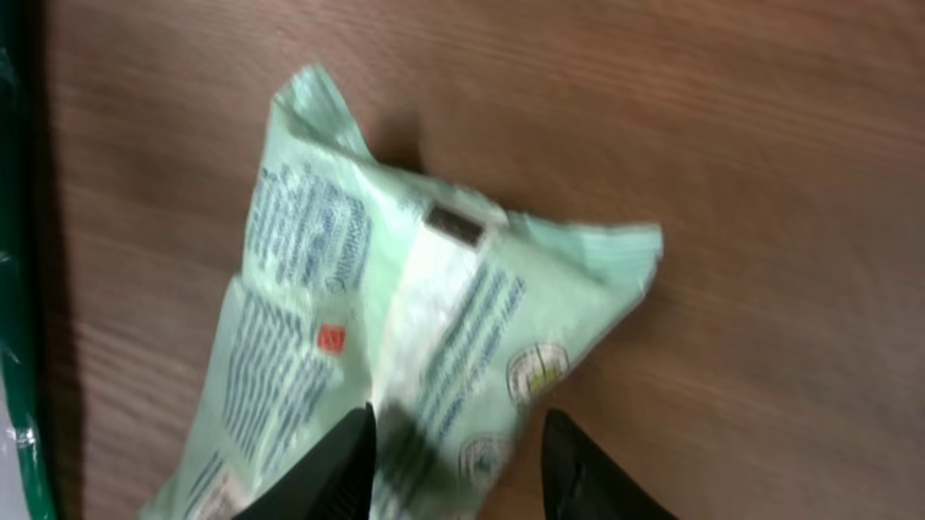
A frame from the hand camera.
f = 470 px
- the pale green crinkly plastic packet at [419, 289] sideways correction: left by 0.7 cm
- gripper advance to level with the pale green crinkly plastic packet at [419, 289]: 1.0 cm
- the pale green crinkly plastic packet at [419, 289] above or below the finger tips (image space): above
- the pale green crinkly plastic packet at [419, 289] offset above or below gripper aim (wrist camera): up by 2.7 cm
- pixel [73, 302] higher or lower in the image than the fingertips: higher
